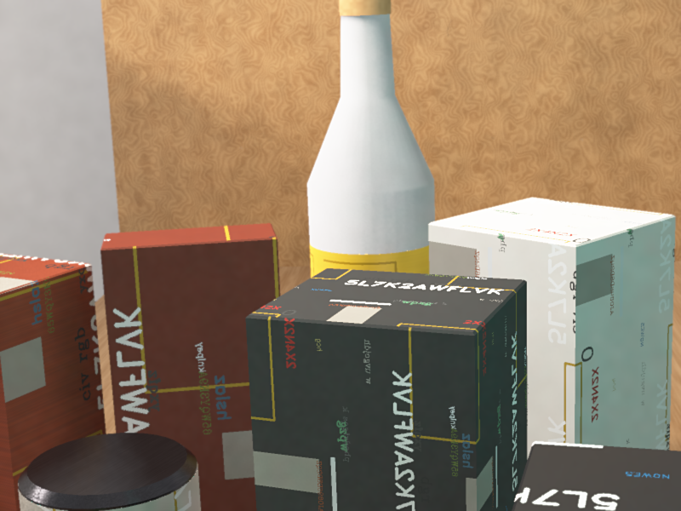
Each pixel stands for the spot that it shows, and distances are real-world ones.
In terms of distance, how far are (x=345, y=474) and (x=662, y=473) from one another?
115 millimetres

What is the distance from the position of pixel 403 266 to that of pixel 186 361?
0.505ft

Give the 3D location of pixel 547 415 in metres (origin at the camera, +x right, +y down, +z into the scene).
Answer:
(0.087, 0.067, 0.496)

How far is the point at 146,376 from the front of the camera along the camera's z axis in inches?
23.16

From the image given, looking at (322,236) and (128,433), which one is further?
(322,236)

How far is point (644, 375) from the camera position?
20.50 inches

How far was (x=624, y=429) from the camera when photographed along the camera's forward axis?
0.515 metres

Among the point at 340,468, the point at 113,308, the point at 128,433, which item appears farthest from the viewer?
the point at 113,308

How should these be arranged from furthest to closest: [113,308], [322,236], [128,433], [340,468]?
1. [322,236]
2. [113,308]
3. [128,433]
4. [340,468]

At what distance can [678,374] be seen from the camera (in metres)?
0.908

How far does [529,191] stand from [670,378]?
0.737m

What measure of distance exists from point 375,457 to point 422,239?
1.102 feet

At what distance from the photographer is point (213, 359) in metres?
0.591

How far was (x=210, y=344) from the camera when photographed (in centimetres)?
58.9

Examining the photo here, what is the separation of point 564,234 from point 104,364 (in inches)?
23.01

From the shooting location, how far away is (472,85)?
48.92 inches

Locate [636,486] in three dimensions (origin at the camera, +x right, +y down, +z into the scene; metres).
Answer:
(0.069, 0.054, 0.276)

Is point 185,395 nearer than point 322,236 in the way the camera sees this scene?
Yes

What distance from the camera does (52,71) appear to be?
3.374 m

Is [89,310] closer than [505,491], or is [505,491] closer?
[505,491]

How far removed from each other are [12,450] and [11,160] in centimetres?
290.1

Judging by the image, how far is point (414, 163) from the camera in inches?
26.93

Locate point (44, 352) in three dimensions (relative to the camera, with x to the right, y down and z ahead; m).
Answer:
(-0.146, 0.048, 0.584)
